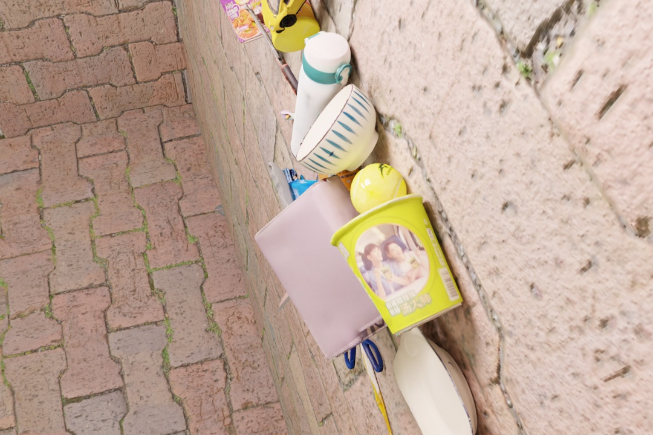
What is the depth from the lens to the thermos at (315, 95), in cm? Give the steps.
Edge pixels: (318, 32), (296, 154)
Actual span parallel to the image plane ≈ 17.7 cm
Apparent span = √((318 - 296)² + (154 - 32)²) = 124 px
Focal length ≈ 550 px
Distance from the camera = focal length × actual span / apparent span = 550 × 17.7 / 124 = 78.5 cm
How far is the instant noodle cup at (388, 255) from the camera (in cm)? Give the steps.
Edge pixels: (371, 209), (424, 323)
Actual span parallel to the image plane ≈ 13.4 cm
Apparent span = √((424 - 371)² + (323 - 209)²) = 126 px
Distance from the camera = focal length × actual span / apparent span = 550 × 13.4 / 126 = 58.5 cm
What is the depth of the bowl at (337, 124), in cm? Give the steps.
Edge pixels: (365, 94), (311, 171)
Actual span parallel to the image plane ≈ 11.5 cm
Apparent span = √((365 - 311)² + (171 - 94)²) = 94 px
Distance from the camera = focal length × actual span / apparent span = 550 × 11.5 / 94 = 67.3 cm
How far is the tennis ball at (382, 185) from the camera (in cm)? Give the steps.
Edge pixels: (350, 197), (402, 175)
Actual span parallel to the image plane ≈ 6.5 cm
Apparent span = √((402 - 350)² + (197 - 175)²) = 56 px
Distance from the camera = focal length × actual span / apparent span = 550 × 6.5 / 56 = 63.8 cm
